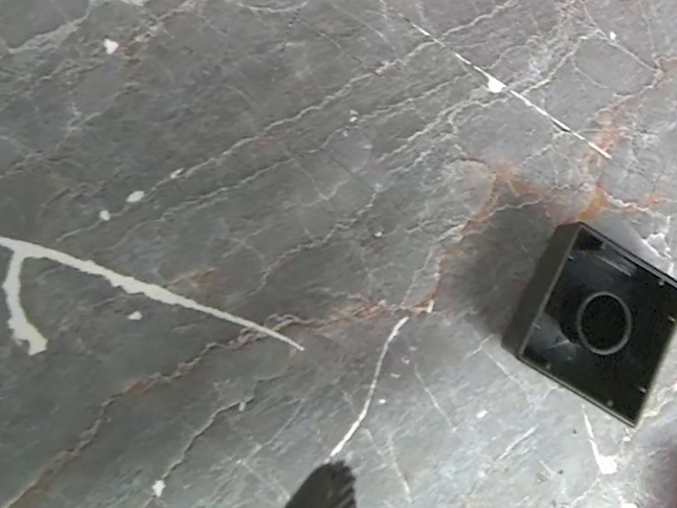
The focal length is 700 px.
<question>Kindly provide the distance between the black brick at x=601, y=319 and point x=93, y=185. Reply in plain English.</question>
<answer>In the real scene, the black brick at x=601, y=319 and point x=93, y=185 are separated by 12.0 cm, point to point.</answer>
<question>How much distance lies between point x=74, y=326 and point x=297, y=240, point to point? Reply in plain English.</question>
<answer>The actual distance between point x=74, y=326 and point x=297, y=240 is close to 5.0 cm.</answer>
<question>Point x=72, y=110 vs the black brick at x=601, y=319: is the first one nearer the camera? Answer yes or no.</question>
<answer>no</answer>
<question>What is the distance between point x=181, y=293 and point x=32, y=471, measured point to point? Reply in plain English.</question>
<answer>Straight-line distance, point x=181, y=293 to point x=32, y=471: 4.3 cm.</answer>
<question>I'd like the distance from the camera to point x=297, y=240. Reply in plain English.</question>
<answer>The camera is separated from point x=297, y=240 by 18.0 cm.</answer>
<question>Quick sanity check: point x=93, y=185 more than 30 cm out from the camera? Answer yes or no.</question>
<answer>no</answer>
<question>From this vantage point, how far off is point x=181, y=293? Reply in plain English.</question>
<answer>Point x=181, y=293 is at a depth of 18.1 cm.</answer>
